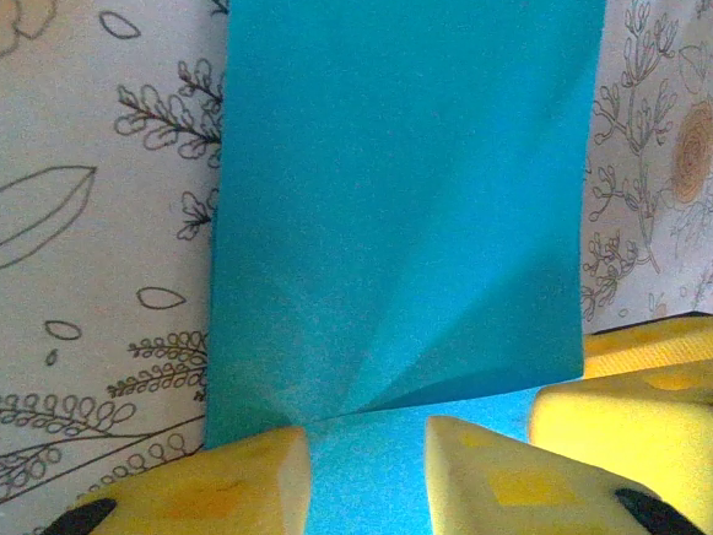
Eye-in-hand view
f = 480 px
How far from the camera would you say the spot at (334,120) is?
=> Close to 81 mm.
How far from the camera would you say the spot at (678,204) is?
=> Close to 184 mm.
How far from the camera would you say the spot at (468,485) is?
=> Close to 65 mm.
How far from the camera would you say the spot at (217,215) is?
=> Close to 73 mm.
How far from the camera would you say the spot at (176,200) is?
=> Close to 69 mm.
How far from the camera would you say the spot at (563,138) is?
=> Close to 117 mm.
